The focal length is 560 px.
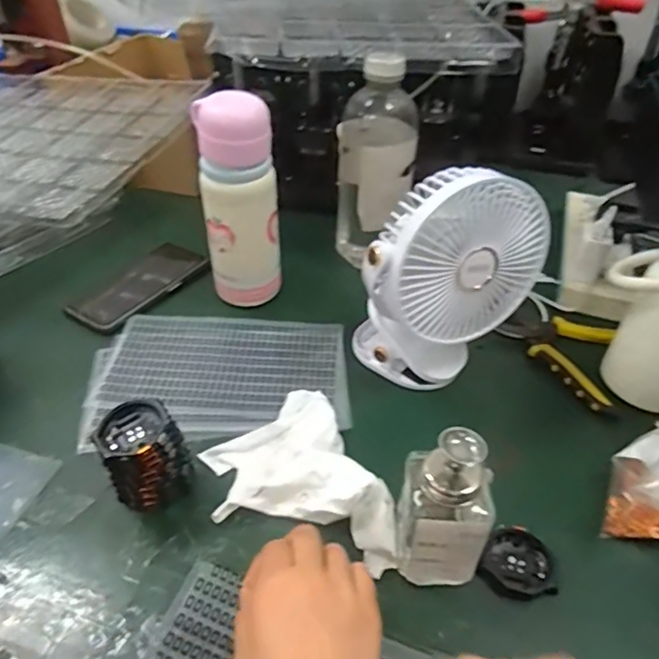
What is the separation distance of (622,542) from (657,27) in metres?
0.790

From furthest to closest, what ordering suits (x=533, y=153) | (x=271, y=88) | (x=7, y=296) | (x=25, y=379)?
(x=533, y=153) → (x=271, y=88) → (x=7, y=296) → (x=25, y=379)

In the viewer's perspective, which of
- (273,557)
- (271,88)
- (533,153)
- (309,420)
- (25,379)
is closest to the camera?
(273,557)

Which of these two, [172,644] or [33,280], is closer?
[172,644]

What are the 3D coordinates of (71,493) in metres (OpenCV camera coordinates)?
(-0.202, 0.128, 0.437)

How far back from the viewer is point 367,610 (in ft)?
1.041

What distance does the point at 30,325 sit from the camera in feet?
1.931

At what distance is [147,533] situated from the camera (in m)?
0.415

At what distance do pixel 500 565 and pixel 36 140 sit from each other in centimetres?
66.4

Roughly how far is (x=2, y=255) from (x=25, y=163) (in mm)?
114

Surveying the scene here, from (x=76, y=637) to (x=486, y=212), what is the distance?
0.426 meters

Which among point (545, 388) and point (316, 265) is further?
point (316, 265)

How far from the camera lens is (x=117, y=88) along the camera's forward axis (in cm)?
72.7

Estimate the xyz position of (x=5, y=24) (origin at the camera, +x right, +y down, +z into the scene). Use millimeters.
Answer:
(-533, -503, 922)

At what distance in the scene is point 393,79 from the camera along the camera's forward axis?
57.4 centimetres

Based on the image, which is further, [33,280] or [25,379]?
[33,280]

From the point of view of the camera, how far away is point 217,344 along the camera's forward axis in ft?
1.861

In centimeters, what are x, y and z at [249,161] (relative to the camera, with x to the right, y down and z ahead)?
(-7.5, -15.7, 52.4)

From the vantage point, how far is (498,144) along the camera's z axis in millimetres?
928

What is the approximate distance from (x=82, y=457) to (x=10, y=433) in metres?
0.075

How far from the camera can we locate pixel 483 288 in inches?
18.81

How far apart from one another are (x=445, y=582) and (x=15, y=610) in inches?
11.39

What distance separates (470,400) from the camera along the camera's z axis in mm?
536
